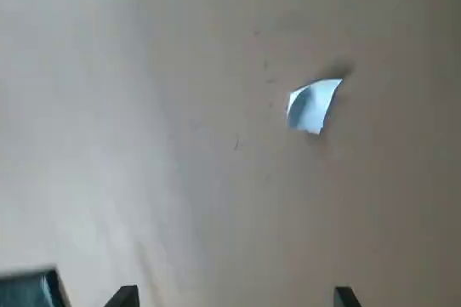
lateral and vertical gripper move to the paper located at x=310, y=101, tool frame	right 7 centimetres, up 11 centimetres
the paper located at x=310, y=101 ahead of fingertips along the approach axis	24 centimetres
